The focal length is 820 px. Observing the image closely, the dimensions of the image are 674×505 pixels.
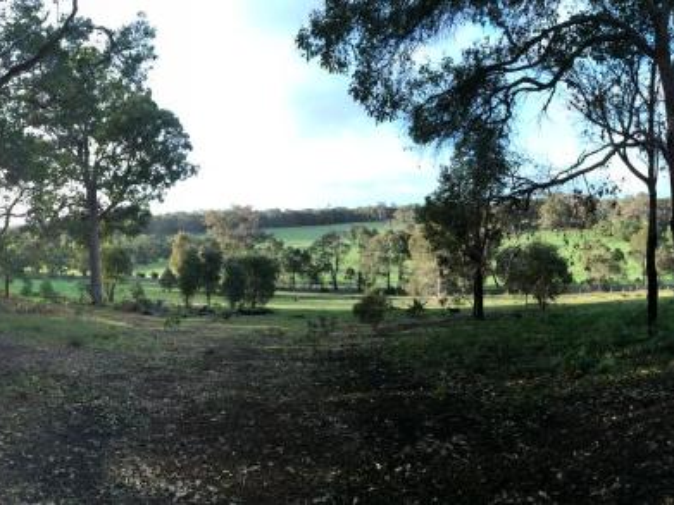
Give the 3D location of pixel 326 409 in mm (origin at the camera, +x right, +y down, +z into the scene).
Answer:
(-154, 2140, 11226)

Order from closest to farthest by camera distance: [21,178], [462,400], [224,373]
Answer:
[462,400], [224,373], [21,178]

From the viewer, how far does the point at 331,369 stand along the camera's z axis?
16.7 metres

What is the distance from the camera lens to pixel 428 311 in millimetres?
44117

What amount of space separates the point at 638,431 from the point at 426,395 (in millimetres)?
4446

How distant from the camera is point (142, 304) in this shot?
152ft

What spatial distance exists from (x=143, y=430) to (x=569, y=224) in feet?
42.1

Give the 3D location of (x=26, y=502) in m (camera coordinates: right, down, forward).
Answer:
(-2.61, 2.10, 6.84)

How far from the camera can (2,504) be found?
22.1 feet

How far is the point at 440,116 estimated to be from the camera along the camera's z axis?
14.2 meters

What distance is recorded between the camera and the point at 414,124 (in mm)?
14354

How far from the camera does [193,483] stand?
7.55 meters

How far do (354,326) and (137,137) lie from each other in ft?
64.0

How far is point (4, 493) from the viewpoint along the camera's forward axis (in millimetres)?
7022

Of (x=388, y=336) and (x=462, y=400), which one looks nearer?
(x=462, y=400)

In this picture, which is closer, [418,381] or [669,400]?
[669,400]

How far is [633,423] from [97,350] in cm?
1434

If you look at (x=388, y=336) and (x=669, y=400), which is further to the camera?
(x=388, y=336)

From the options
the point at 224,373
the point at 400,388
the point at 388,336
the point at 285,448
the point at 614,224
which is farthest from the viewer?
the point at 388,336

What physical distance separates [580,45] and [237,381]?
8269 mm

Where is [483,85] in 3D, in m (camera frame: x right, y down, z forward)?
(2.48, -2.84, 14.08)

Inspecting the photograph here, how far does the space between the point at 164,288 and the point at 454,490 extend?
7075 centimetres

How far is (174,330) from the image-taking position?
30066 millimetres
